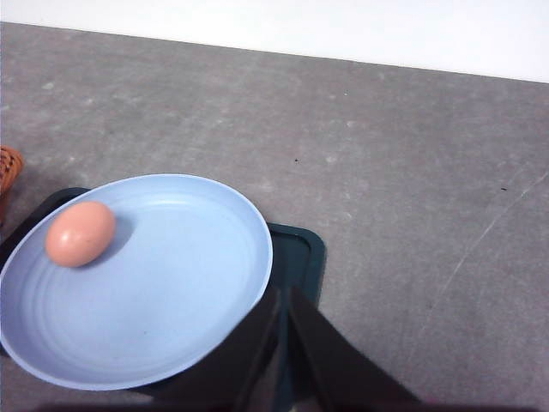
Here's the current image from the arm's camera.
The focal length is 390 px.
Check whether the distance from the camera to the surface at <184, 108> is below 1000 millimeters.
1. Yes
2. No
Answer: 1
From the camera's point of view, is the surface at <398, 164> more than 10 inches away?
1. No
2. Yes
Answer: 2
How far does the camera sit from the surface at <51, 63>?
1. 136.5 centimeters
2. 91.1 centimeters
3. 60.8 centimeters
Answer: 3
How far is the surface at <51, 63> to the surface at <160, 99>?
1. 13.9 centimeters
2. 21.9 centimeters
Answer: 2
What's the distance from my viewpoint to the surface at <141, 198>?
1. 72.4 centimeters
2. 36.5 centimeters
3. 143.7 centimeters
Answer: 2
